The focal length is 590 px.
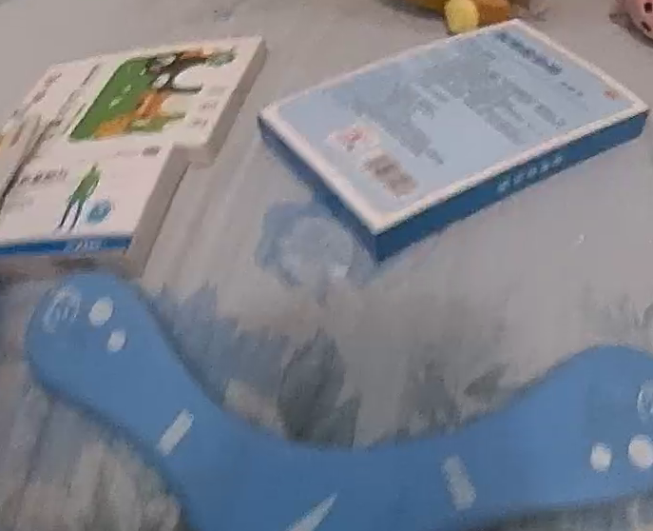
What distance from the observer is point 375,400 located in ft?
0.65

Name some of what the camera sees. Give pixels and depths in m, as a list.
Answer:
- light blue three-armed boomerang (314, 506): 0.168 m
- blue-and-white box (457, 127): 0.255 m

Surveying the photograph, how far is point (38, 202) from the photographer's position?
26.9 centimetres

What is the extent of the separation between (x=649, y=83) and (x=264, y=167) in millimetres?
229

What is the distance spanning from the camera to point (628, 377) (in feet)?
0.59

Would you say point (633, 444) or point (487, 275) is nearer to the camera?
point (633, 444)

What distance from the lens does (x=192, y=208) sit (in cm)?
26.8

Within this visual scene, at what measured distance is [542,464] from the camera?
0.542ft

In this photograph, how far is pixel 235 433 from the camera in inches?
7.42

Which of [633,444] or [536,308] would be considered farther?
[536,308]

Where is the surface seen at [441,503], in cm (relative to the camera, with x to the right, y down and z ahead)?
(3.5, 6.9, 16.1)

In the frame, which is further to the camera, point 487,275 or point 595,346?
point 487,275

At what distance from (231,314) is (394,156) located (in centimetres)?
9.4

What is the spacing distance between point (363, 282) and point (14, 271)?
165 millimetres

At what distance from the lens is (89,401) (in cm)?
20.5

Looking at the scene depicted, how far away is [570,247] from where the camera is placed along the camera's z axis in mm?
229

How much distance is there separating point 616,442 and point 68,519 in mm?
192

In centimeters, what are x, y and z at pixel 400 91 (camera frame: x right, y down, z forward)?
(3.5, -8.5, 27.5)
